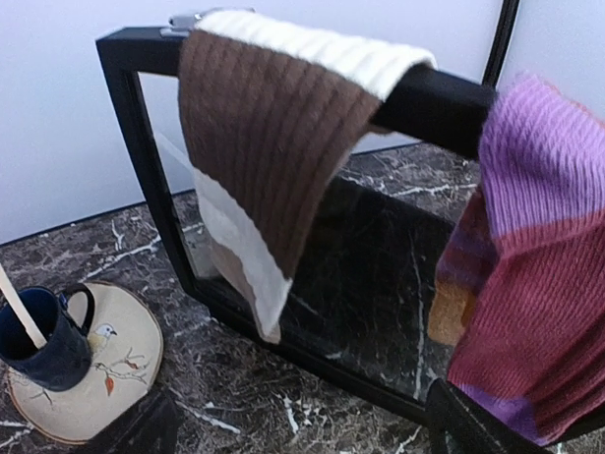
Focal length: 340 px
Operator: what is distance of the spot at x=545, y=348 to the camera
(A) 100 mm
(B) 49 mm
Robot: A
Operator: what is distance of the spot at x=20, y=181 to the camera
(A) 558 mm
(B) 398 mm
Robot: B
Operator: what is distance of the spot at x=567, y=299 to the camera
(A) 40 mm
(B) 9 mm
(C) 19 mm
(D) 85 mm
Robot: D
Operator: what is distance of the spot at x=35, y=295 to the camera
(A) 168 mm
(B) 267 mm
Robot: B
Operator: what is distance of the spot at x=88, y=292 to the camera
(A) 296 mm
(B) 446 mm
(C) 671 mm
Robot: A
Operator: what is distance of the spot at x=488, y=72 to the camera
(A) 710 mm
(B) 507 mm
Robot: A
